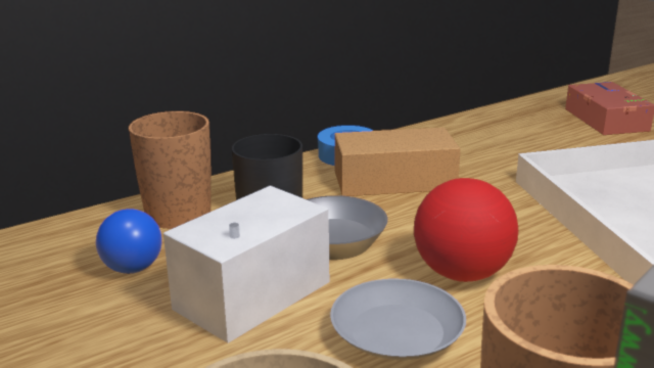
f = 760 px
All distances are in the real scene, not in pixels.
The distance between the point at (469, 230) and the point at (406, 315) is 6.4 cm.
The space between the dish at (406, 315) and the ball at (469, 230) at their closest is 1.4 cm.
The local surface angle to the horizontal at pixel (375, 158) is 89 deg.
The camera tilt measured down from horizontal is 24 deg.
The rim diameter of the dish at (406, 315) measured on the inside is 7.5 cm.
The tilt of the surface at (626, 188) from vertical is 90 deg.
